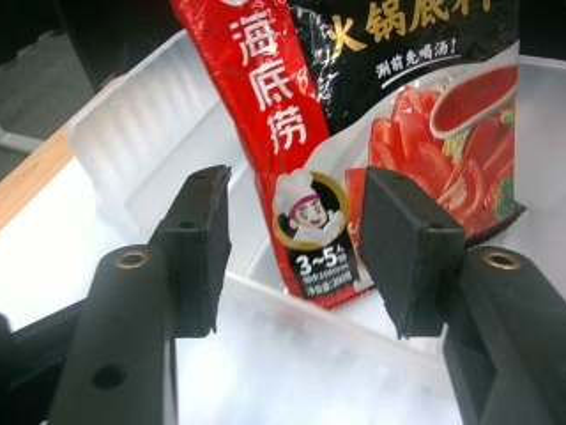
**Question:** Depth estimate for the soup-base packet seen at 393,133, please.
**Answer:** Around 16.8 centimeters.

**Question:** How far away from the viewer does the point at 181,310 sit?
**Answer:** Around 8.5 centimeters.

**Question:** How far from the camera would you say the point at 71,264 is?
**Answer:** Around 26.0 centimeters.

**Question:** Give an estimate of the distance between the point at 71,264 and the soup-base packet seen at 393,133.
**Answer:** Around 22.6 centimeters.

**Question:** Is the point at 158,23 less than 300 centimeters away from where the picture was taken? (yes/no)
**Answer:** Yes.

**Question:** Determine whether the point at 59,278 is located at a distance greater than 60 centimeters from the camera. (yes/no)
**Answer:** No.

